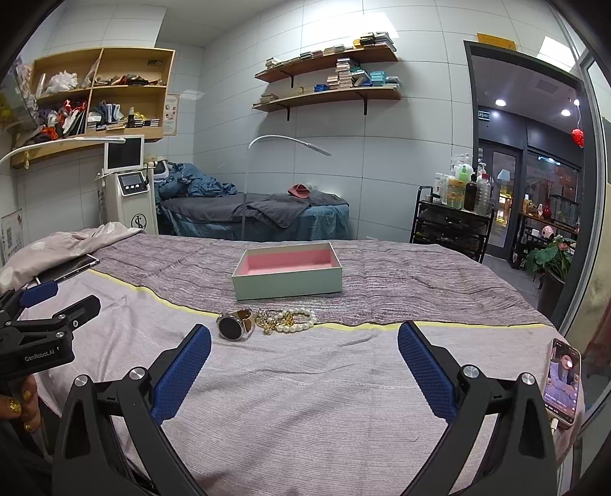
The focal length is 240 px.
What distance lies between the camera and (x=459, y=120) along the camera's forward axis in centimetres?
100.5

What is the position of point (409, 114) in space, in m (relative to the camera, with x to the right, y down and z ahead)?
(0.664, -0.908, 1.183)

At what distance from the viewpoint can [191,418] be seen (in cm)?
17.4

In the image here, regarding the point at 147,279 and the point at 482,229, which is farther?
the point at 482,229

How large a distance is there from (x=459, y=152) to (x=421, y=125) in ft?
0.970

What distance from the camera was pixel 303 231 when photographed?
45.79 inches

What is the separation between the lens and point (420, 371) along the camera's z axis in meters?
0.082

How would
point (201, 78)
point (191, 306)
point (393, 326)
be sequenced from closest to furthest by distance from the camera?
point (393, 326), point (191, 306), point (201, 78)

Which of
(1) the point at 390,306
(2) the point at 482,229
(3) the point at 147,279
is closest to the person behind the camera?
(1) the point at 390,306

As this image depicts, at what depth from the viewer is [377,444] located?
0.149 metres

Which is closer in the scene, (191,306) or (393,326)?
(393,326)

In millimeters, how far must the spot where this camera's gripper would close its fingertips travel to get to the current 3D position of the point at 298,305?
270

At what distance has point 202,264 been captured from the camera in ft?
1.860

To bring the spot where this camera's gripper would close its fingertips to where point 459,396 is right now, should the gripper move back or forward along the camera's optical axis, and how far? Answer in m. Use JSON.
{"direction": "back", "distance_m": 0.074}

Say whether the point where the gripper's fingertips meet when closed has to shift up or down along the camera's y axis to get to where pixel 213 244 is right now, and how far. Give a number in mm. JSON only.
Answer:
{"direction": "up", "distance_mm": 78}

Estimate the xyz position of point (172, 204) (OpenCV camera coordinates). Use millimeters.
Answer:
(-1146, -451, 1749)

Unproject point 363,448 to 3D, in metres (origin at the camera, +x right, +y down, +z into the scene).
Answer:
(0.050, 0.166, 0.147)

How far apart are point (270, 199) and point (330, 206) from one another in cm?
34.5

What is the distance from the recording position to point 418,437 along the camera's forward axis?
14.6 cm

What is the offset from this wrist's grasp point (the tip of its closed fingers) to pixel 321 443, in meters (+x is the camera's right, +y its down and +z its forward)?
(0.013, 0.128, 0.028)

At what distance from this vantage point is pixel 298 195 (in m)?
1.205

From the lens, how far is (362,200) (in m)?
1.562

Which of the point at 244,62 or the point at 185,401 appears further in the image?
the point at 244,62

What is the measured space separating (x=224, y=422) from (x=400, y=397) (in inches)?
6.96

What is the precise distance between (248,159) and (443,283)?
82.16 inches

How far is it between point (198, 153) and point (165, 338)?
296.2cm

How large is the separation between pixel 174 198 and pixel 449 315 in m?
2.174
